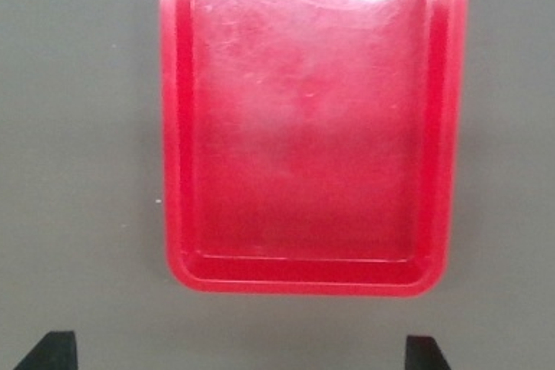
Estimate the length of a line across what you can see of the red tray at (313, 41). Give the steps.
True size ≈ 26.3 cm
Edges: (164, 110), (457, 113)
Size in pixels = √((457 − 164)² + (113 − 110)²) = 293 px
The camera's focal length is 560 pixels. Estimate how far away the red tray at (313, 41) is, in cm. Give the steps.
Depth = focal length × true size ÷ size in pixels = 560 × 26.3 ÷ 293 = 50.3 cm
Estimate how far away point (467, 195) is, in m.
0.543
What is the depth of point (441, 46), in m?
0.499
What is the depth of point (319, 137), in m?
0.533
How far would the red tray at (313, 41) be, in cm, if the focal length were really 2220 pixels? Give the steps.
Depth = focal length × true size ÷ size in pixels = 2220 × 26.3 ÷ 293 = 199.3 cm
